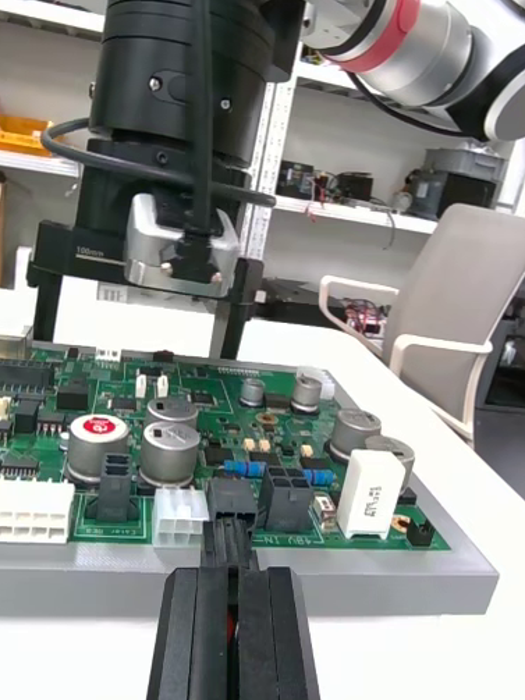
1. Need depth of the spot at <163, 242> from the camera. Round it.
0.2 meters
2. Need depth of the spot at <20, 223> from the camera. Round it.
2.5 meters
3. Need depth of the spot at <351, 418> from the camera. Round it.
0.2 meters
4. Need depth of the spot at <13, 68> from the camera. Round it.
2.4 meters
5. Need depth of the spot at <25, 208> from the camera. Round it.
2.4 meters
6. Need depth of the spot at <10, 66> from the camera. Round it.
2.4 meters
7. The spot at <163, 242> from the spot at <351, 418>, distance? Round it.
0.1 meters
